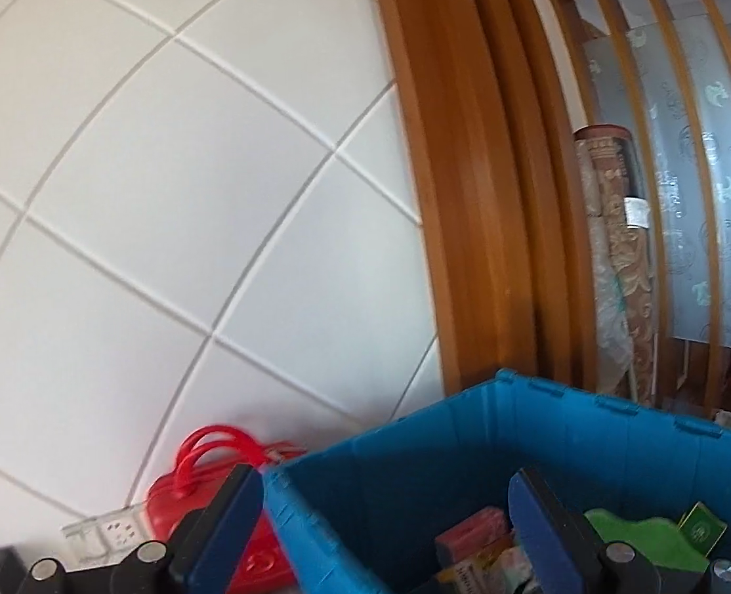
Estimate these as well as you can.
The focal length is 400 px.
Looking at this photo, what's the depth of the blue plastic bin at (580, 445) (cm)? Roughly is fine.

46 centimeters or so.

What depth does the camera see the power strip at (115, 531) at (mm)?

The depth is 544 millimeters.

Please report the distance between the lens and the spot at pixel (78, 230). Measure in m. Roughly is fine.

Looks like 0.54 meters.

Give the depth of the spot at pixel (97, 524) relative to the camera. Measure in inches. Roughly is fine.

Roughly 21 inches.

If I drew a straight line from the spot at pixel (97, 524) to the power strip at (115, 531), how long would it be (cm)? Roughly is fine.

My estimate is 4 centimeters.

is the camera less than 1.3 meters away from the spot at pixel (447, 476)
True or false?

True.

